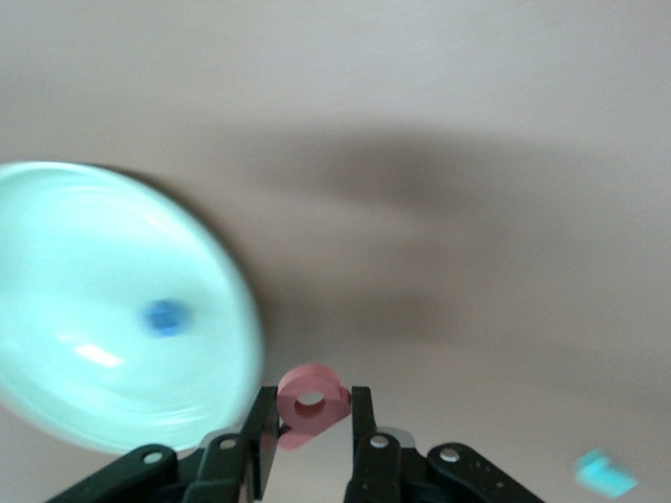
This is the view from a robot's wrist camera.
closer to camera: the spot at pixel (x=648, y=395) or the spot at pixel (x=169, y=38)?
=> spot at pixel (x=169, y=38)
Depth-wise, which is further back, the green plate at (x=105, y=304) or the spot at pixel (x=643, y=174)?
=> green plate at (x=105, y=304)
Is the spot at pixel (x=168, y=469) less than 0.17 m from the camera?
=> Yes
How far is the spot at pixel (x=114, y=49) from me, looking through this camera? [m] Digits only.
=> 0.205
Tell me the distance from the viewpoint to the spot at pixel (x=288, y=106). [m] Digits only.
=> 0.204
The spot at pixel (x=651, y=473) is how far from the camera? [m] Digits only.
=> 0.255
